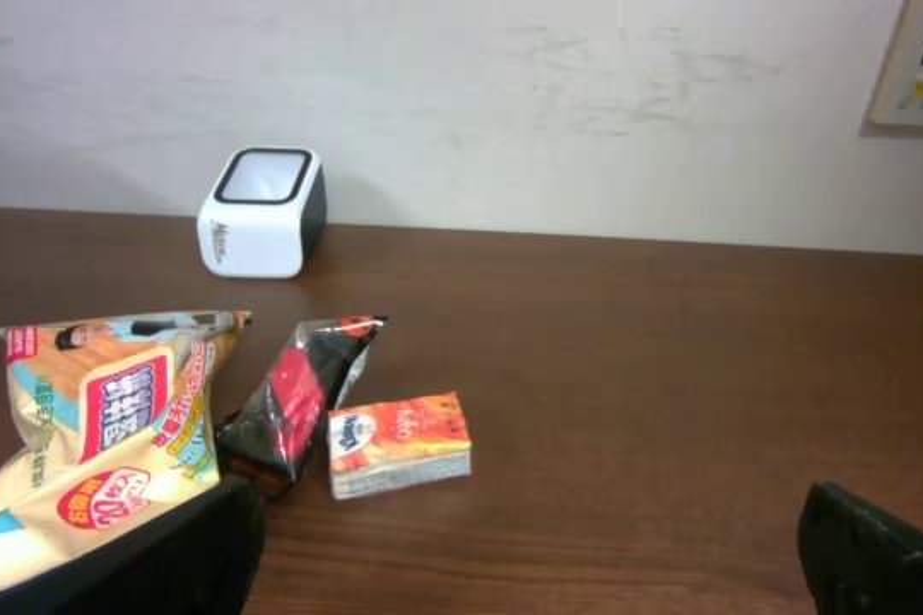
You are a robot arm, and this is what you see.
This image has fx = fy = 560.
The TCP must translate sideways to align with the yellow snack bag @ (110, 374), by 9.3in to the left.
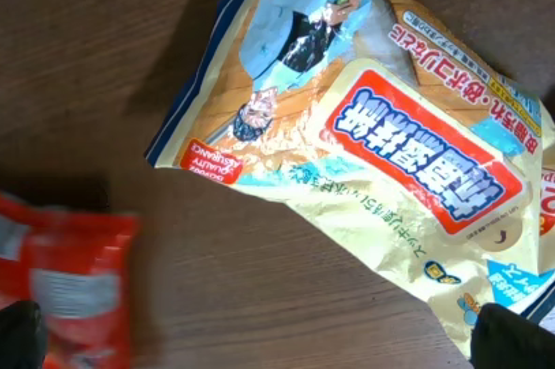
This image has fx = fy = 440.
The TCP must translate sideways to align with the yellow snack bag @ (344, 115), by 1.4in to the right.
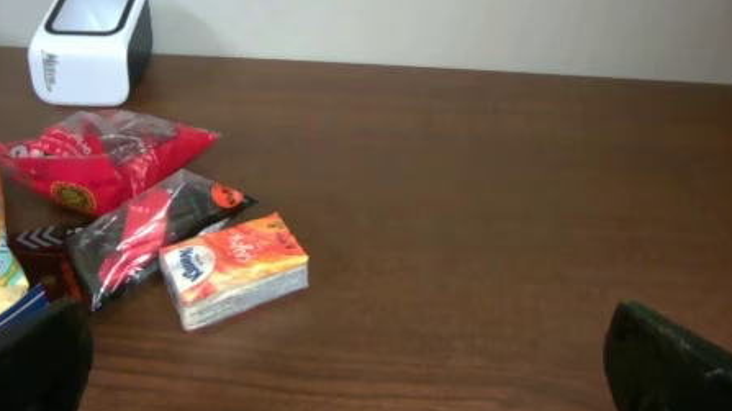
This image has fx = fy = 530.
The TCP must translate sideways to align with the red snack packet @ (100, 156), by 6.7in to the left.
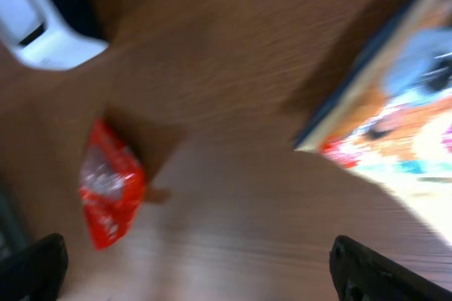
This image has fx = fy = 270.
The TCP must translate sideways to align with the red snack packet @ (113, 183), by 4.1in to the left.
